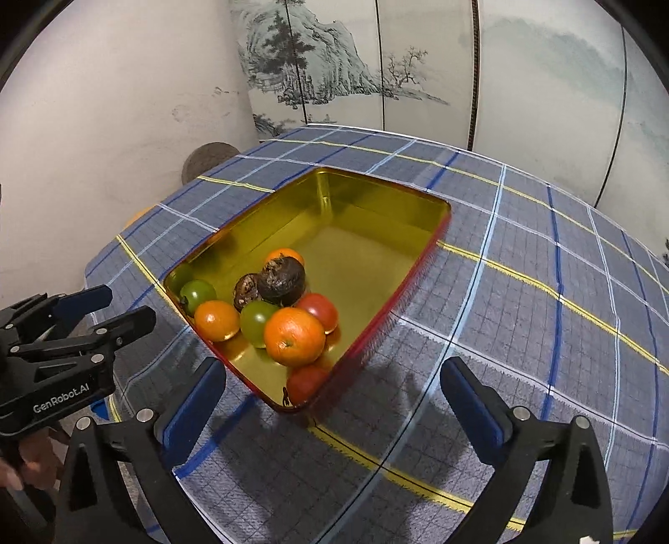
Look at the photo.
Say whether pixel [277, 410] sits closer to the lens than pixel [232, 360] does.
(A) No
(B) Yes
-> B
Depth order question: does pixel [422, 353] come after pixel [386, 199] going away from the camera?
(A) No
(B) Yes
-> A
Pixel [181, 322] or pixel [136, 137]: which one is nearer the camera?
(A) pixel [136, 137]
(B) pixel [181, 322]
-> B
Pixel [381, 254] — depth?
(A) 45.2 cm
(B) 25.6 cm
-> B
